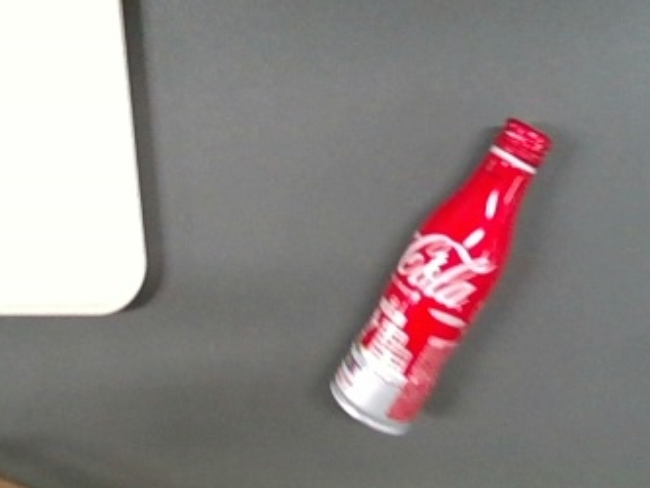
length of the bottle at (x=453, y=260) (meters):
0.188
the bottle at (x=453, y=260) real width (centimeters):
4.9
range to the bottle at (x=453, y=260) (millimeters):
396
